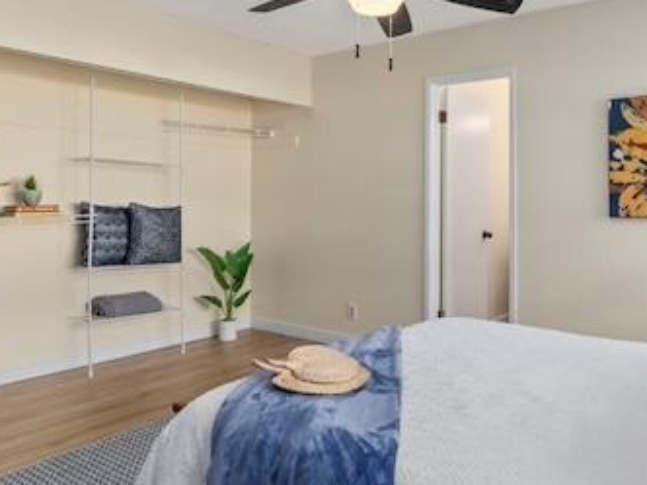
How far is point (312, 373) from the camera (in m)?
1.85
